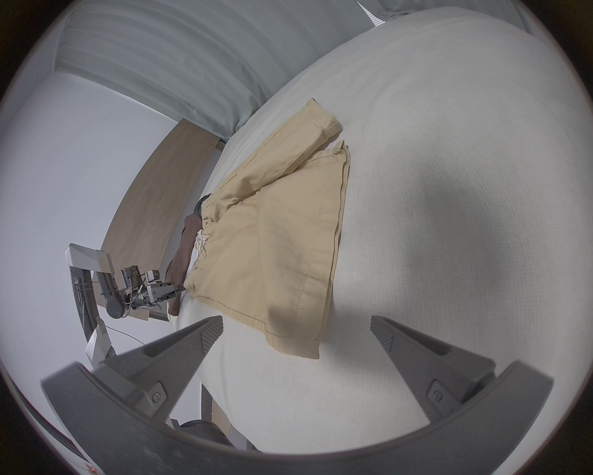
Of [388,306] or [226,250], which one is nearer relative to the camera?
[388,306]

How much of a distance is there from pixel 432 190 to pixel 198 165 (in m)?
1.392

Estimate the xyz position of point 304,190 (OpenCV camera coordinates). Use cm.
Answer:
(1.1, -6.1, 19.7)

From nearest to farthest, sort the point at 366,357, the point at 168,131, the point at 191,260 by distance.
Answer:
the point at 366,357 < the point at 191,260 < the point at 168,131

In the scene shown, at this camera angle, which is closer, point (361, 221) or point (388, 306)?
point (388, 306)

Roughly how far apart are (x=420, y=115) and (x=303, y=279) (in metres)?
0.214

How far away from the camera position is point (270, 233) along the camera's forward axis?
0.186 metres

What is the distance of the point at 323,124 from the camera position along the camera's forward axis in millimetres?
189

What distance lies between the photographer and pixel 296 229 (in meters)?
0.179

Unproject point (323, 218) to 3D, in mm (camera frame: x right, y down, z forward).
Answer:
(29, -20, 165)

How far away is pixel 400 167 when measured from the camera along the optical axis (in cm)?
12.4

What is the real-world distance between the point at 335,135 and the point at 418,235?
0.183m

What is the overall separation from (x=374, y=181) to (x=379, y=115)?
0.108m

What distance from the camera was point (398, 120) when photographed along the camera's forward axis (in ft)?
0.451

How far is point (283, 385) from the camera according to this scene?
125mm

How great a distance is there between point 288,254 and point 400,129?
18.2cm

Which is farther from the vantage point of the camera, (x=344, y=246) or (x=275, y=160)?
(x=275, y=160)

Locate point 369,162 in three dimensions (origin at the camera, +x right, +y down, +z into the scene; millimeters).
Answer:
(78, -80, 151)

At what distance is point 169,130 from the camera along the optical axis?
3.113ft

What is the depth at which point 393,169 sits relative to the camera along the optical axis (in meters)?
0.128

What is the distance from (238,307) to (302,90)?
684 mm

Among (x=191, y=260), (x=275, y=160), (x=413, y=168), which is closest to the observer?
(x=413, y=168)

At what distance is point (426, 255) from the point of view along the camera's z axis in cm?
9.0
